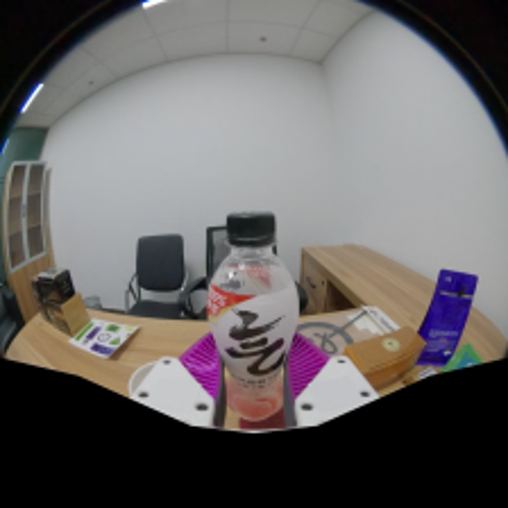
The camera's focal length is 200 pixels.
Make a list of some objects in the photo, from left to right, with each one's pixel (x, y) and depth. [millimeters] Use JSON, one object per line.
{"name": "white cup", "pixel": [141, 373], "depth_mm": 194}
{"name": "black office chair", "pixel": [159, 261], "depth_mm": 1252}
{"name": "black office chair", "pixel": [216, 236], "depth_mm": 1166}

